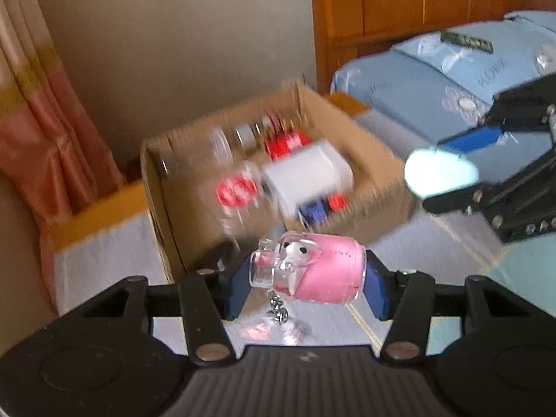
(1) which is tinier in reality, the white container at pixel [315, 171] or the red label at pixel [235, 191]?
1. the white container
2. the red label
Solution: 2. the red label
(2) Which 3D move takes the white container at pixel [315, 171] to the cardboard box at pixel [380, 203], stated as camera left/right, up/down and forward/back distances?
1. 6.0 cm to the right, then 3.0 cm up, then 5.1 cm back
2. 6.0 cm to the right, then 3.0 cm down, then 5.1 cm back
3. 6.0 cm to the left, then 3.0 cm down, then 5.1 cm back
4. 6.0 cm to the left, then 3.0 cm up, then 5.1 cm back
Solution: 2. 6.0 cm to the right, then 3.0 cm down, then 5.1 cm back
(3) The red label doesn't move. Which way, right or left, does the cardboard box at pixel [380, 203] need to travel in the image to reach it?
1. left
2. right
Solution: 1. left
